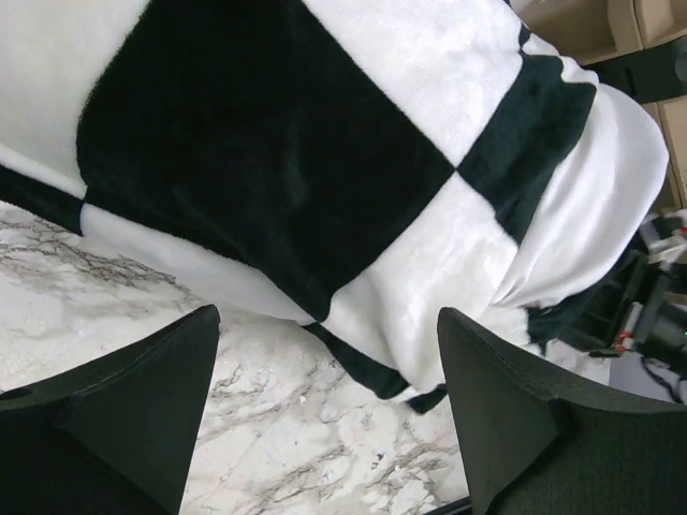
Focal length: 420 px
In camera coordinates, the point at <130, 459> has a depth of 8.8 cm.
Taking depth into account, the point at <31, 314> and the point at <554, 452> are 33.5 cm apart.
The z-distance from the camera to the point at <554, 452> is 6.6 cm.
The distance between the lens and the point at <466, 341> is 11.3 cm.
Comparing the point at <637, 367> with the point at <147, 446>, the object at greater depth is the point at <637, 367>.
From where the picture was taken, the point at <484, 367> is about 9.8 cm away.
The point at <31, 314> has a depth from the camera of 28.7 cm.
